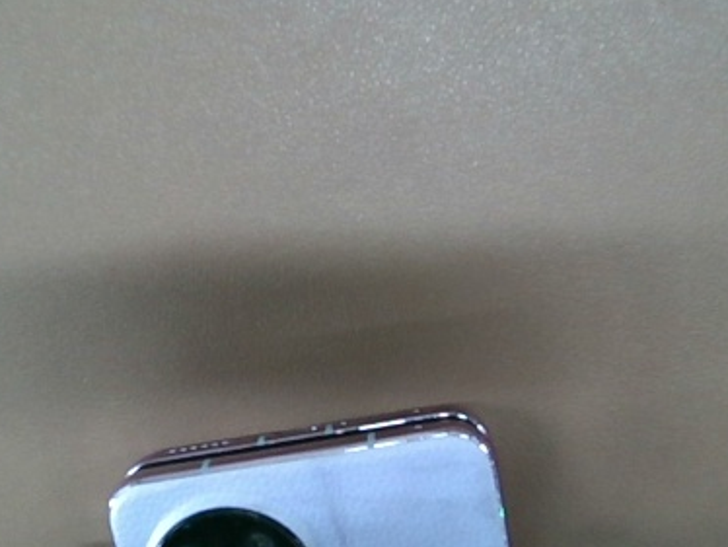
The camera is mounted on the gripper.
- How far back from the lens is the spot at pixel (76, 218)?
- About 145 mm.
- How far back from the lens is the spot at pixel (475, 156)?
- About 140 mm.
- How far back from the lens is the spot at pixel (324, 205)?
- About 143 mm.
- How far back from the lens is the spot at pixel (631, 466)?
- About 147 mm.
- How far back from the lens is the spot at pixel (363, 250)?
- About 144 mm.
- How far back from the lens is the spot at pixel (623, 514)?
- About 149 mm.
